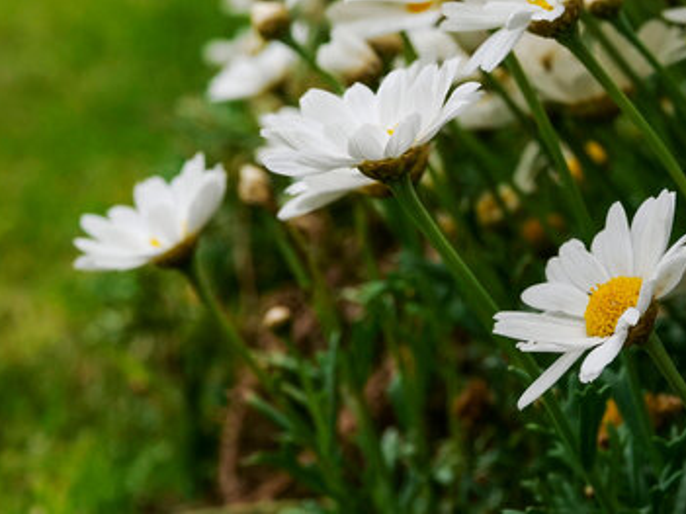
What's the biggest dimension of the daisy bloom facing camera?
About 5.5 centimetres.
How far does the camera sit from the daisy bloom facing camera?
About 37.1 centimetres.
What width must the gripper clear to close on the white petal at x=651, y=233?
About 0.8 centimetres.
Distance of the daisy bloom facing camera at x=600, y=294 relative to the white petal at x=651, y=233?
About 1.6 centimetres.
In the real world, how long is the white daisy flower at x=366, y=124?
About 4.9 centimetres.
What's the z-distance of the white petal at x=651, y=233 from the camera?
About 37.0 centimetres.
